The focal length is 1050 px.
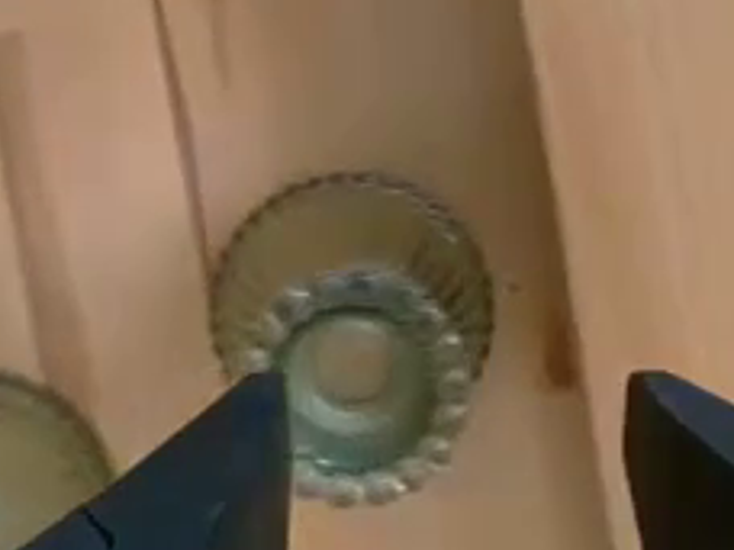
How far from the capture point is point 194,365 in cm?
26.7

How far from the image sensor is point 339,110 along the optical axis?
0.262 m

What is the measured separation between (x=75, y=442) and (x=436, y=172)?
0.113 m

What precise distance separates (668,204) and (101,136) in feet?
0.450

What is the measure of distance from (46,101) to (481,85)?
10.8 cm

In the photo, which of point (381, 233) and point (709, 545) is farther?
point (381, 233)

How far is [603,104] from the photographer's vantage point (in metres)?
0.218

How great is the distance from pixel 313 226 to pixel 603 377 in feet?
0.268

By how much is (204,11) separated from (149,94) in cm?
2.5

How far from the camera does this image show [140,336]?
0.873ft

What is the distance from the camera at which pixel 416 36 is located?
0.854 ft

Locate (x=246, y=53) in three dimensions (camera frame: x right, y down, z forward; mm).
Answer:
(-30, -55, 260)

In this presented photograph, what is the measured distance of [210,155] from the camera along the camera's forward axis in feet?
0.859

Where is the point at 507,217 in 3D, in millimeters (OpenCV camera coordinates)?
(35, -15, 265)

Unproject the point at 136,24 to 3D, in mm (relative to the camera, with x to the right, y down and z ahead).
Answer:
(-57, -62, 258)

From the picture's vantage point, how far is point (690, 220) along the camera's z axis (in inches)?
8.69

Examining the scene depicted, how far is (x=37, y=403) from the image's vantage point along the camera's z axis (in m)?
0.263

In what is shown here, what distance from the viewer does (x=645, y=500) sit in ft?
0.332

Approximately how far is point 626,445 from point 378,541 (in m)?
0.174

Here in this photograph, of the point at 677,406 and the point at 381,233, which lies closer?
the point at 677,406
